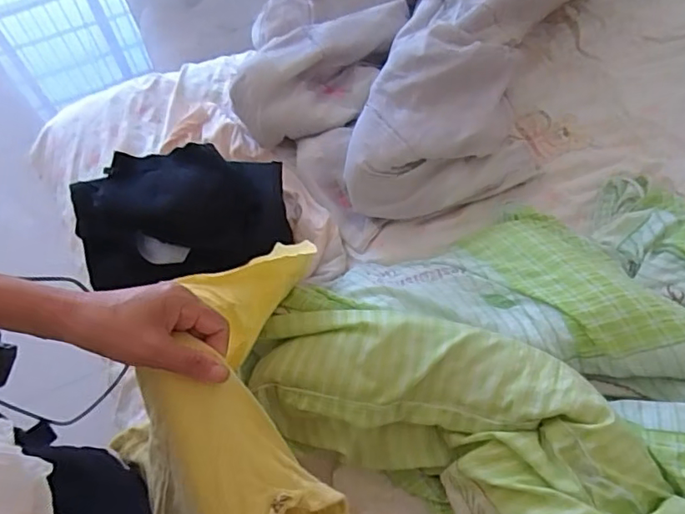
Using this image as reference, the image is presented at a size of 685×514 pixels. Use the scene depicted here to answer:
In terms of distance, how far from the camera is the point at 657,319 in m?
0.689

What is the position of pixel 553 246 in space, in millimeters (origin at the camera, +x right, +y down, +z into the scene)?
(304, -15, 791)

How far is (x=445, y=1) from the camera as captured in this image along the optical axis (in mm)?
979

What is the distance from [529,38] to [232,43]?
2.181ft

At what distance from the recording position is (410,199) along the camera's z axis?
875mm

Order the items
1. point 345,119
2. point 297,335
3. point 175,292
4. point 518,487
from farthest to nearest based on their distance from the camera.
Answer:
point 345,119, point 297,335, point 518,487, point 175,292

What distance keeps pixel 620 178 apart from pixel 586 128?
11.9 cm

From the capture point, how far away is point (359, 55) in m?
0.967

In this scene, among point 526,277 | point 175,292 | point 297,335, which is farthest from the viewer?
point 526,277

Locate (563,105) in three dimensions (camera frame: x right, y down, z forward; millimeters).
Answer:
(406, -278, 1010)

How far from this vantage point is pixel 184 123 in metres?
0.979

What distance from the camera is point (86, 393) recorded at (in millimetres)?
756

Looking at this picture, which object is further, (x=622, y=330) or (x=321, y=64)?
(x=321, y=64)

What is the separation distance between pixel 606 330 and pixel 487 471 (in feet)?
0.777

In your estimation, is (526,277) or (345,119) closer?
(526,277)

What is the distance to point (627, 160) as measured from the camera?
95.7cm

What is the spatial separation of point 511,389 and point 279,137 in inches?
22.27

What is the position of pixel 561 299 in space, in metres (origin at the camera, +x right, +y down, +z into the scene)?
(0.288, 0.056, 0.725)

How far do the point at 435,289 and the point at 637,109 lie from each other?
0.572 meters

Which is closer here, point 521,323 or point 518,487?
point 518,487

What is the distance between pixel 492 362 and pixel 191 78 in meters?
0.783

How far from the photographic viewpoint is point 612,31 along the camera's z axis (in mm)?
1088

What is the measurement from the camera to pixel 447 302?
737 mm
